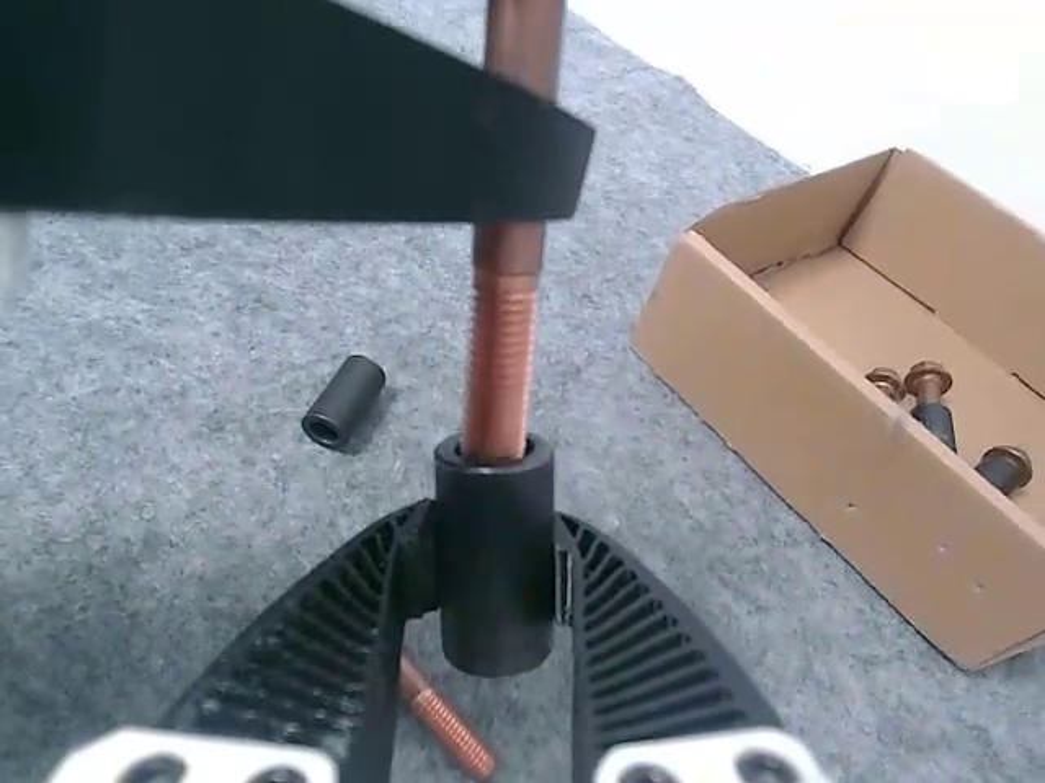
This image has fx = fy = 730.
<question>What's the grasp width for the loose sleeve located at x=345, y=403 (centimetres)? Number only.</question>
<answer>1.8</answer>
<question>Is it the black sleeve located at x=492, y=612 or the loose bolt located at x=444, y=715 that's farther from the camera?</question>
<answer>loose bolt</answer>
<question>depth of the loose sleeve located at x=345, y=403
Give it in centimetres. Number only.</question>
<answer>26.7</answer>
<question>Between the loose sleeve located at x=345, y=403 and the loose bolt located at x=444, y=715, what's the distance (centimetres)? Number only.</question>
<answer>11.2</answer>
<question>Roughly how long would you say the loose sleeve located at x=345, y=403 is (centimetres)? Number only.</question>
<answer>3.8</answer>
